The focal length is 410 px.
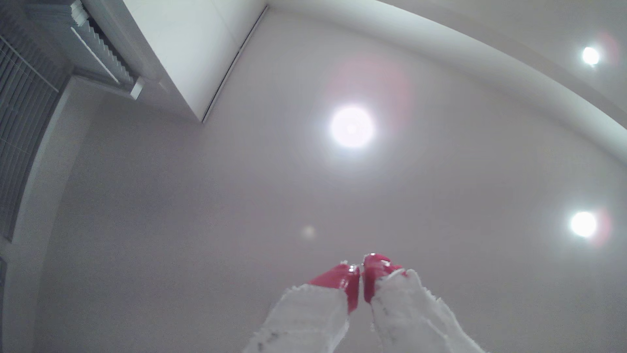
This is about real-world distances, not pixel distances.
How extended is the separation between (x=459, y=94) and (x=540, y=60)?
201 millimetres

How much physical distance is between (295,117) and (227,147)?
14.3 centimetres

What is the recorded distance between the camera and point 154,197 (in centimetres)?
72.9

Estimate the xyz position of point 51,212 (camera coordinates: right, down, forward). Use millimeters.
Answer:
(-666, 66, 736)

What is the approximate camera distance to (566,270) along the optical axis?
691 millimetres

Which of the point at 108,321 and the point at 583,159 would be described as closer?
the point at 108,321

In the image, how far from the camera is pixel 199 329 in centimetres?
67.1

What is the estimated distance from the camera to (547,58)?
0.695 metres

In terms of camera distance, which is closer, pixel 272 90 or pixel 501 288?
pixel 501 288

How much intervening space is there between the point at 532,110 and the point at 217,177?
675 mm

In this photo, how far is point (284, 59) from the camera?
0.788m

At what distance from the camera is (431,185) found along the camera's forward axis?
0.730m

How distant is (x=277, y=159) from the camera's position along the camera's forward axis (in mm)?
742

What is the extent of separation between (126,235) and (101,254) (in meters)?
0.082

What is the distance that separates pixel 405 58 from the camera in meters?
0.790

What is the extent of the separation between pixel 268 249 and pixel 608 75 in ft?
2.648

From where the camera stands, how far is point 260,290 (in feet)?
2.260

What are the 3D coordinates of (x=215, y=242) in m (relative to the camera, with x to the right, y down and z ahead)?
(-0.209, 0.105, 0.709)

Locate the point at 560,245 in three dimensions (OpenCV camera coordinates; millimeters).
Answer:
(482, 128, 704)

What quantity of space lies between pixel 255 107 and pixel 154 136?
22.2 cm
